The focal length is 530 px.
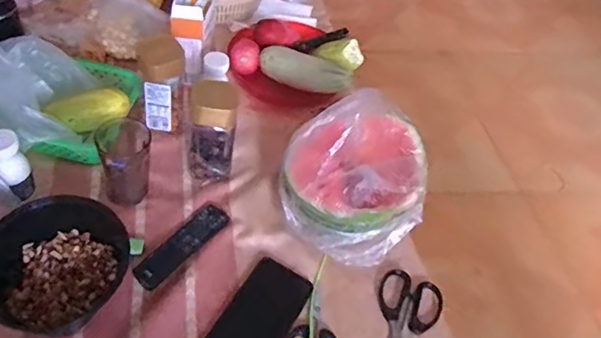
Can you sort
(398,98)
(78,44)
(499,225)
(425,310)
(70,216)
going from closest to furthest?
(70,216)
(425,310)
(78,44)
(499,225)
(398,98)

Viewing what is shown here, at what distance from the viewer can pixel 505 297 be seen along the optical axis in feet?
4.53

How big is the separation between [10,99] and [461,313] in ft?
3.67

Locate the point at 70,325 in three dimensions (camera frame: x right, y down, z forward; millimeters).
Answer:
(-263, 177, 582)

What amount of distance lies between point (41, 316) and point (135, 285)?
117 millimetres

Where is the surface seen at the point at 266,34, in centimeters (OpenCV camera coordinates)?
(-6.3, -23.7, 90.3)

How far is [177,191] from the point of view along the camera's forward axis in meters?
0.76

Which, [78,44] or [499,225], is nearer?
[78,44]

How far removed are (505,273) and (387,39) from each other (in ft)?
2.74

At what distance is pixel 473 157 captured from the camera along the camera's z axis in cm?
153.2

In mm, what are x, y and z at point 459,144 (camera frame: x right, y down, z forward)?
(431, -75, 1562)

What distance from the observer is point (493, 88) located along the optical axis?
180.2 cm

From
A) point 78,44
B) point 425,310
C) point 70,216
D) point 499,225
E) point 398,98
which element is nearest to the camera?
point 70,216

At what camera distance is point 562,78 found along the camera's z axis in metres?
1.91

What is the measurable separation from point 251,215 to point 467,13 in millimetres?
1704

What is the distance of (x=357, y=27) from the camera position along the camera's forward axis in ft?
5.95

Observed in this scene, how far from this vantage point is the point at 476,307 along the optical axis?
1.37 metres

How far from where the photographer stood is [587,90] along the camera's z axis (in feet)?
6.17

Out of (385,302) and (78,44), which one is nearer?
(385,302)

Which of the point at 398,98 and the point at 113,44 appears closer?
the point at 113,44

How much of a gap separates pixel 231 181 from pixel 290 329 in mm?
230

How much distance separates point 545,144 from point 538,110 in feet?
0.56

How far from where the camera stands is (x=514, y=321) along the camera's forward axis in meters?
1.36
